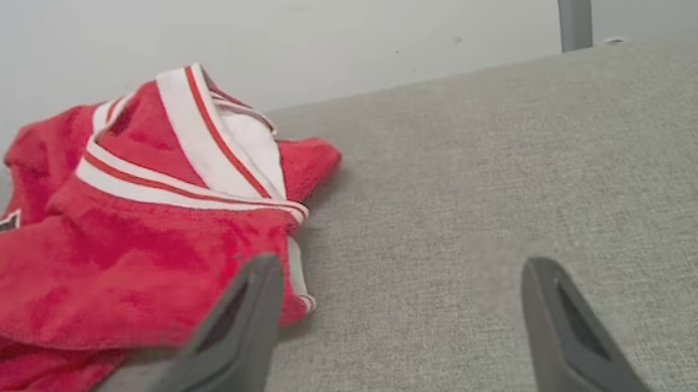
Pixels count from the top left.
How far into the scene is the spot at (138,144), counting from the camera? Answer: ~28.4 cm
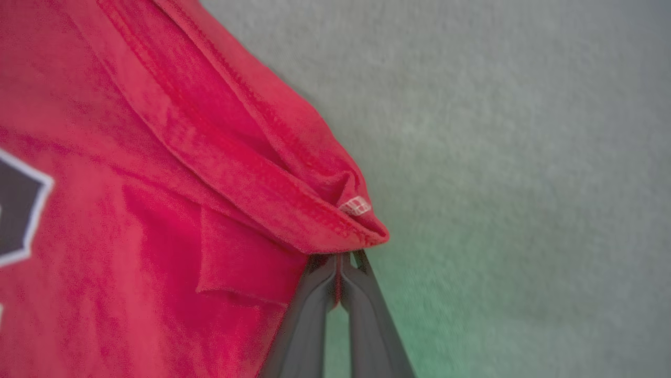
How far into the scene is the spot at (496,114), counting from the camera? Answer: ~13.2 cm
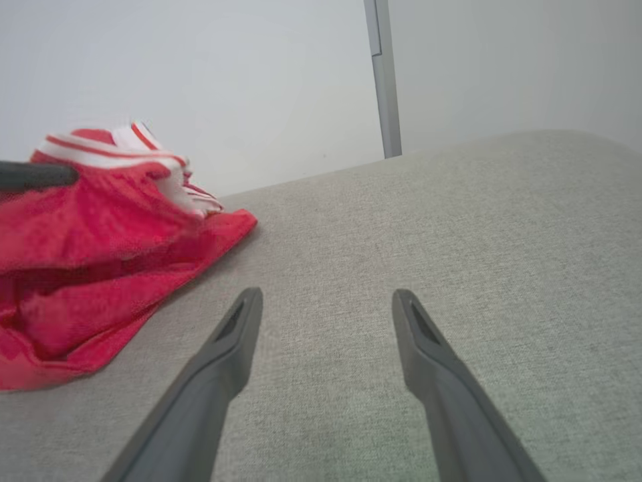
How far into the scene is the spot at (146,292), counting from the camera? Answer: ~23.2 cm
